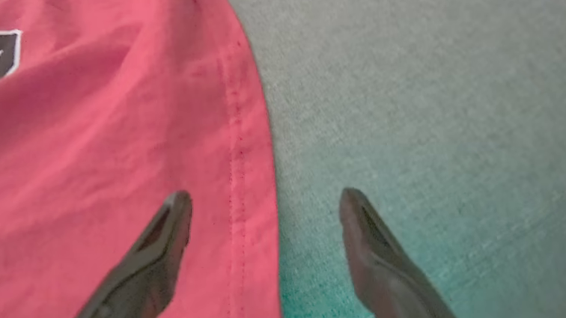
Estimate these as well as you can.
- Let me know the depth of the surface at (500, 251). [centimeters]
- ~12.8 cm
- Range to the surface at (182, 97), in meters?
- ~0.154 m
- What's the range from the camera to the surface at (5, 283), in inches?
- ~5.0 in
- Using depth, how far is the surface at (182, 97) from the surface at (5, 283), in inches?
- ~3.8 in
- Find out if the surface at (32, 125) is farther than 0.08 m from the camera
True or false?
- true
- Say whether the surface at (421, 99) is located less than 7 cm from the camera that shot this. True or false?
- false
